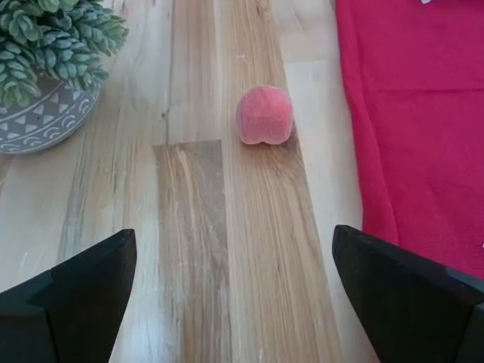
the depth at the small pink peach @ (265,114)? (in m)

0.171 metres

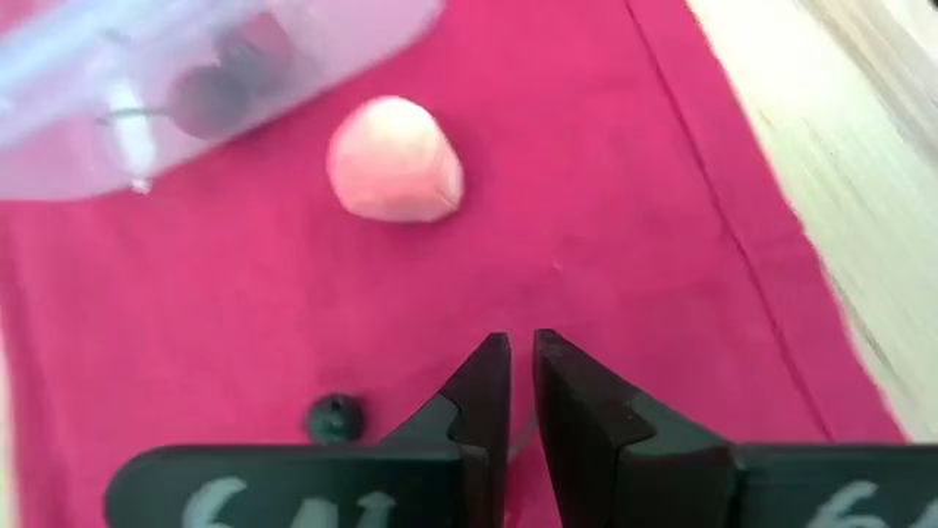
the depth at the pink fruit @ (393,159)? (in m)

0.110 metres

